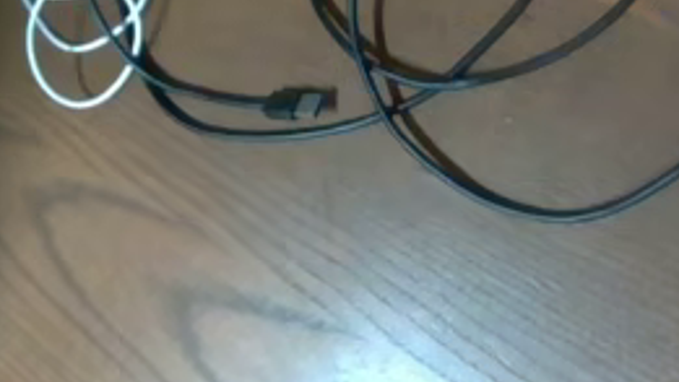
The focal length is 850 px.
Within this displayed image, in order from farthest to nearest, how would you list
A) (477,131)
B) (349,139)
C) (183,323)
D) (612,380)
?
(183,323) > (349,139) > (477,131) > (612,380)

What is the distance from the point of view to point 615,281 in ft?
1.172

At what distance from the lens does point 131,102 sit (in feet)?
1.506

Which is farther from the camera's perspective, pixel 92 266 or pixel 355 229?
pixel 92 266

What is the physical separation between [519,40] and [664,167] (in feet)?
0.268

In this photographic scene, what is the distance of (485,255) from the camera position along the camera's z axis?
37.9 cm

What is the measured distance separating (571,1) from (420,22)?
6.7 cm

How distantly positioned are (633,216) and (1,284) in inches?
13.97

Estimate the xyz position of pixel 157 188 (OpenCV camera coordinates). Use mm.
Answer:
(-99, -1, 450)

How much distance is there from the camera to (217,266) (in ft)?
1.423

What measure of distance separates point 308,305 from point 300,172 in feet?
0.214

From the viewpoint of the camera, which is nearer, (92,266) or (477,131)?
(477,131)

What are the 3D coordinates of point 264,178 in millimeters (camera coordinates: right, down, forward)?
(-39, -6, 424)

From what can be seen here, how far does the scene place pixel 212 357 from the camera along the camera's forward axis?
432 millimetres

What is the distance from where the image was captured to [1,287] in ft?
1.617

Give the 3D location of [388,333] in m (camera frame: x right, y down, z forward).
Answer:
(0.022, 0.067, 0.395)

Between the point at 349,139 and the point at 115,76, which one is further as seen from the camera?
the point at 115,76

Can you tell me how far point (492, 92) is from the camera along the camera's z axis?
38.0 centimetres

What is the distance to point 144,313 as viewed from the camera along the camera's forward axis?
1.479ft

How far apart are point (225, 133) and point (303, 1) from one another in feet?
0.253

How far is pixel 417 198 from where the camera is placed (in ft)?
1.286

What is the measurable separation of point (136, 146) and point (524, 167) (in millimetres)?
208

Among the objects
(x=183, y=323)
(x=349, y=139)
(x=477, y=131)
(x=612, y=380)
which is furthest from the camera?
(x=183, y=323)
